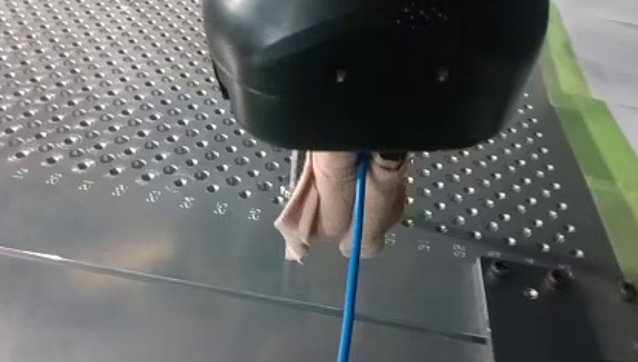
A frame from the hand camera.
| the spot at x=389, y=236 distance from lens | 26.9 centimetres |
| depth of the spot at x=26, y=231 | 24.6 centimetres |
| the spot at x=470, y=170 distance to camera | 32.3 centimetres |
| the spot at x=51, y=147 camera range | 30.0 centimetres |
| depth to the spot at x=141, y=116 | 33.2 centimetres |
